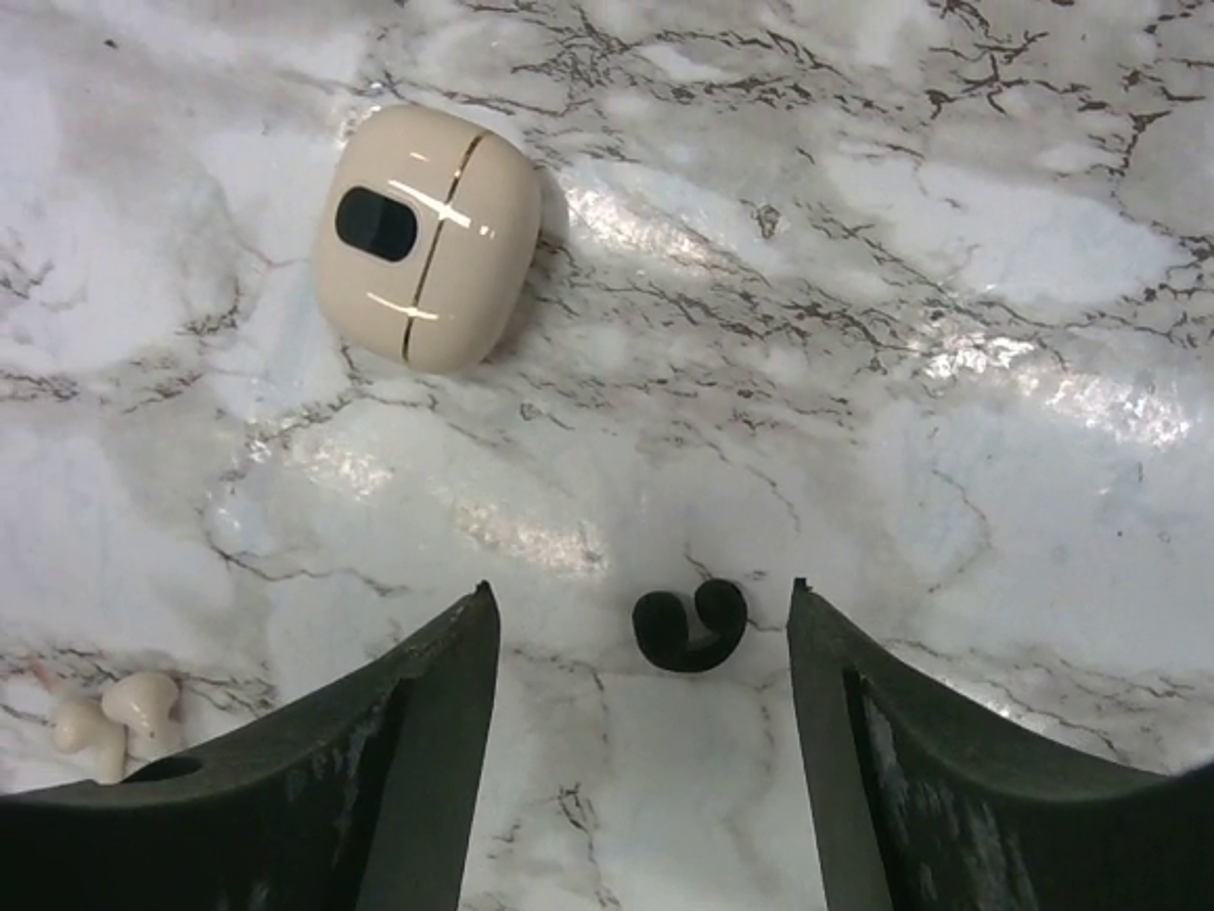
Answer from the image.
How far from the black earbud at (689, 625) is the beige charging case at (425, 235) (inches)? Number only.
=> 4.1
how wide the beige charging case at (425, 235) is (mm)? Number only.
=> 43
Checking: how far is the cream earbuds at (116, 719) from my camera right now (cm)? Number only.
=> 21.2
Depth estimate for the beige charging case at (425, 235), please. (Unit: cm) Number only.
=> 16.8
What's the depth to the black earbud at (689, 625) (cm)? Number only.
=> 20.0
